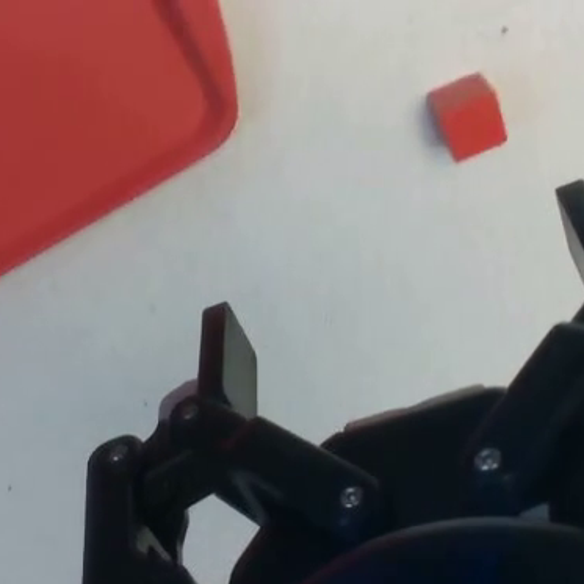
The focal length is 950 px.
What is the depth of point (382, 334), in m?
0.58
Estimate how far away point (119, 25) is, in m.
0.46
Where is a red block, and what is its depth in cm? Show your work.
Pixel: (468, 119)
Opposite edges: (454, 82), (482, 150)
Span in pixels = sqrt((482 - 454)^2 + (150 - 82)^2) = 74 px
True span: about 3.7 cm
Depth = focal length * true span / span in pixels = 950 * 3.7 / 74 = 47.5 cm
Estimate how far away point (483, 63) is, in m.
0.49
